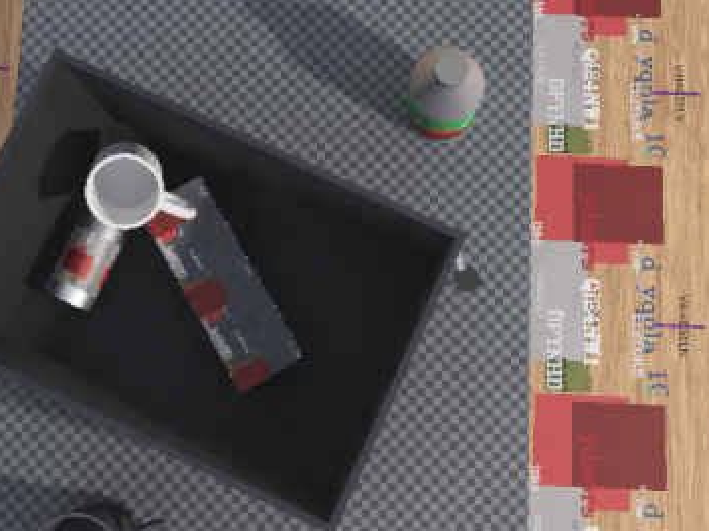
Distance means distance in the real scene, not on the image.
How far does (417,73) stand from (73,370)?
1.473 ft

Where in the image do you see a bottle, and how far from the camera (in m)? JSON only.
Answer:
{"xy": [443, 95], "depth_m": 0.972}

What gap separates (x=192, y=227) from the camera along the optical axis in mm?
1018

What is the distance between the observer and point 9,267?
3.263ft

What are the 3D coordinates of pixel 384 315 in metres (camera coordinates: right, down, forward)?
(0.030, 0.051, 1.073)

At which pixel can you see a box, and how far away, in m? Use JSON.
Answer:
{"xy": [225, 289], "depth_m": 1.012}

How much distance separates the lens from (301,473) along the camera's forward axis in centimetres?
105.7

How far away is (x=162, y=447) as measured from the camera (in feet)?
2.772

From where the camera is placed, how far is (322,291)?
1.076m

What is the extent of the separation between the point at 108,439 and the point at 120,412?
0.168 meters

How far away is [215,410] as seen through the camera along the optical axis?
3.488 feet

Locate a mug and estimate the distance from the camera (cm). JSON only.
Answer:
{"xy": [130, 188], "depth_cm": 102.3}

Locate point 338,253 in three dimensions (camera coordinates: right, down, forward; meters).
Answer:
(-0.016, -0.012, 1.080)

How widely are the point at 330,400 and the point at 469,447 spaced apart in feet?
0.475

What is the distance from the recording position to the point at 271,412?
1.063 m

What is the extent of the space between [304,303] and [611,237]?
0.823 m

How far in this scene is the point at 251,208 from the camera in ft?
3.561
